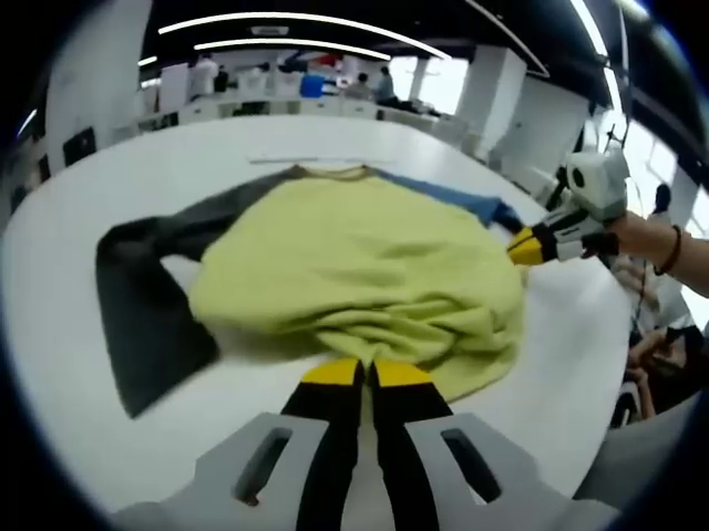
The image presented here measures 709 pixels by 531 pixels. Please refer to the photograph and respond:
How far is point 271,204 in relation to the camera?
9.31 inches

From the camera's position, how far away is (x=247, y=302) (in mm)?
126

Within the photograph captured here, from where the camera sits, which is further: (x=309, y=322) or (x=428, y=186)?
(x=428, y=186)

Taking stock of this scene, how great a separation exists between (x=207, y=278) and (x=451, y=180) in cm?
47.3

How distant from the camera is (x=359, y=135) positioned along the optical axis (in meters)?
0.620

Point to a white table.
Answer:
[68, 277]

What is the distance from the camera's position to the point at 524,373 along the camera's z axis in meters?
0.143

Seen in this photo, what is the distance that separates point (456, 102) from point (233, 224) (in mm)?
5284

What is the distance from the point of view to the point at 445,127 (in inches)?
83.02

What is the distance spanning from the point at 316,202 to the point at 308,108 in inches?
82.76

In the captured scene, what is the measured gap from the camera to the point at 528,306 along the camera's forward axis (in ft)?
0.670

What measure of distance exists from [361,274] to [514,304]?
0.126 metres

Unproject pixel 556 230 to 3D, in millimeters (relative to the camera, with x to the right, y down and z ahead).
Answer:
(221, -33, 201)

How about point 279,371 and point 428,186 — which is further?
point 428,186

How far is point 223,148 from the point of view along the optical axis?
1.293 feet

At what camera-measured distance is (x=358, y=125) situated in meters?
0.765

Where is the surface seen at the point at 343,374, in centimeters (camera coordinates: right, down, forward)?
(-0.8, 4.9, 9.2)

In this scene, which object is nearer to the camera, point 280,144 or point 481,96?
point 280,144
